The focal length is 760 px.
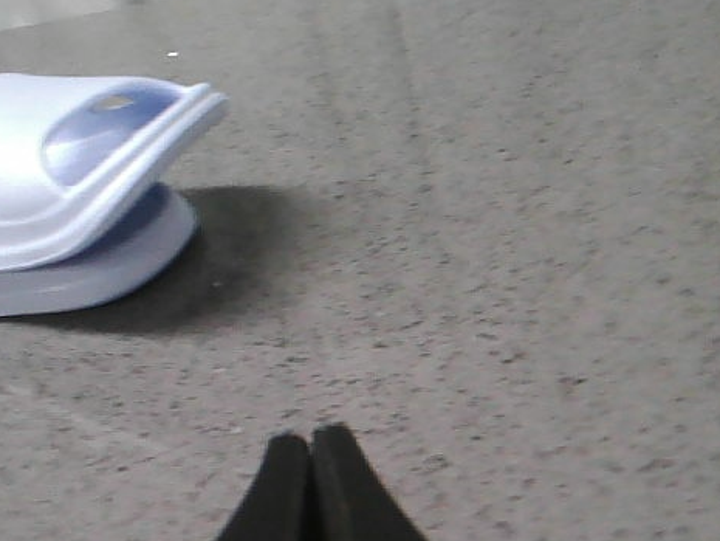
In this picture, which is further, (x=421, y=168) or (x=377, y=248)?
(x=421, y=168)

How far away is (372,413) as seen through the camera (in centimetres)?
23.9

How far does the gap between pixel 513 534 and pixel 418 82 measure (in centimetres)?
26.9

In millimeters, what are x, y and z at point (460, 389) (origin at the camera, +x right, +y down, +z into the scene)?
(31, 37, 238)

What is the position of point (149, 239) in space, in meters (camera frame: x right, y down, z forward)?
(-0.087, -0.013, 0.310)

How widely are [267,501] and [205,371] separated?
19.2cm

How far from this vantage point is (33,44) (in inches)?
26.93

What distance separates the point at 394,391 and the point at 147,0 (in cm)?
58.3

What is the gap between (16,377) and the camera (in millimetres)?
303

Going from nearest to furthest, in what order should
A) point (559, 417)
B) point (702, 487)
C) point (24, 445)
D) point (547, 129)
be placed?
point (702, 487) < point (559, 417) < point (24, 445) < point (547, 129)

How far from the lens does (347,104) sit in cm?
41.2

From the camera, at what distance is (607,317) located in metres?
0.246

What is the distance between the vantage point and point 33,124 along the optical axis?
0.862 feet

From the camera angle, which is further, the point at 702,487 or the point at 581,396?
the point at 581,396

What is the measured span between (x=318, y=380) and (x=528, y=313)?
0.074 metres

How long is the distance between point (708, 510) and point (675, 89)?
205 millimetres

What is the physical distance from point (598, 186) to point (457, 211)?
54 mm

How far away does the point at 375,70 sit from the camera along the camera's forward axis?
0.435 m

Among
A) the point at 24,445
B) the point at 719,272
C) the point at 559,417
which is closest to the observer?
the point at 559,417

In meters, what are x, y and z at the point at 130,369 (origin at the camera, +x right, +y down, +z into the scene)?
(-0.088, 0.038, 0.288)

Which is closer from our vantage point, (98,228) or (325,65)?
(98,228)

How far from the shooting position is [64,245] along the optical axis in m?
0.254

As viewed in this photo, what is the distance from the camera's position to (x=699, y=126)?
310 mm
